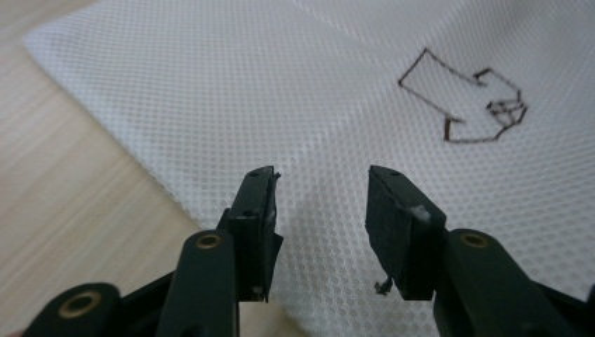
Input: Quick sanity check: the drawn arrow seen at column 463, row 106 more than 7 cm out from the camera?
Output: yes
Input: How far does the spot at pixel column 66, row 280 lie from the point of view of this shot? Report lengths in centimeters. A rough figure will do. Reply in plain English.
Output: The spot at pixel column 66, row 280 sits 12 cm from the camera.
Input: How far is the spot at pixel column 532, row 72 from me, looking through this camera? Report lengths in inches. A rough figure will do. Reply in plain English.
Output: From where the picture was taken, the spot at pixel column 532, row 72 is about 7 in away.
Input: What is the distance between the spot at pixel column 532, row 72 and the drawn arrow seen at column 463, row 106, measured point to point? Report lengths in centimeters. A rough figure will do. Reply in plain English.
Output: The drawn arrow seen at column 463, row 106 lies at a distance from the spot at pixel column 532, row 72 of about 6 cm.
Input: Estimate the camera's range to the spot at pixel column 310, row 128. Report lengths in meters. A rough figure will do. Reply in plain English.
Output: Relative to the camera, the spot at pixel column 310, row 128 sits at a depth of 0.16 m.
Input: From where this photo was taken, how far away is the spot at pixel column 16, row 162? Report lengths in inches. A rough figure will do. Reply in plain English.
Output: The camera sees the spot at pixel column 16, row 162 at a depth of 6 in.
